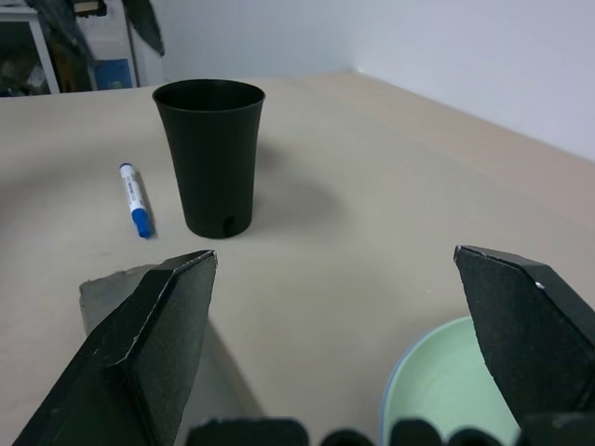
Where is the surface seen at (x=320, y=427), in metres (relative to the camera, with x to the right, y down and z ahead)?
(0.012, 0.102, 0.182)

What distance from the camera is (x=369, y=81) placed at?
0.807m

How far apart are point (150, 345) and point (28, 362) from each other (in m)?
0.191

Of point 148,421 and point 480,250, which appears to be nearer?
point 148,421

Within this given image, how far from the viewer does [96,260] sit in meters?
0.271

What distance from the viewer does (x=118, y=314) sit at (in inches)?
2.63

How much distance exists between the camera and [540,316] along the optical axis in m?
0.070

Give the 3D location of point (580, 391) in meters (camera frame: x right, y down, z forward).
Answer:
(0.049, 0.029, 0.064)

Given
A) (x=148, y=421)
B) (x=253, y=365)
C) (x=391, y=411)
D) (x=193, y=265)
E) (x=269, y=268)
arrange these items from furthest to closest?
(x=269, y=268), (x=253, y=365), (x=391, y=411), (x=193, y=265), (x=148, y=421)

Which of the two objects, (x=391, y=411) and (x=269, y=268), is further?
(x=269, y=268)

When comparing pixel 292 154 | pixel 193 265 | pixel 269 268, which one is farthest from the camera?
pixel 292 154

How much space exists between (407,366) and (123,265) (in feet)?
0.674

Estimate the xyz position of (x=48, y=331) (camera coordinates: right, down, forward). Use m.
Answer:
(-0.150, 0.065, 0.217)

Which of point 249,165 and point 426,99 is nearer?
point 249,165

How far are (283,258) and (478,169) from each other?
0.316 metres

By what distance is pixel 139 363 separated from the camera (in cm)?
6.1

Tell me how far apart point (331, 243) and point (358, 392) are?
0.134 metres

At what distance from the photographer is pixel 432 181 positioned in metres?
0.428

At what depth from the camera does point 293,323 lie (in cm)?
23.6

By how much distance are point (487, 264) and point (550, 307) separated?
21 mm

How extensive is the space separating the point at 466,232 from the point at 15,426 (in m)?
0.352

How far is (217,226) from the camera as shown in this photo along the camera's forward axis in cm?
29.3

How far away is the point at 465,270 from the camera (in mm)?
99
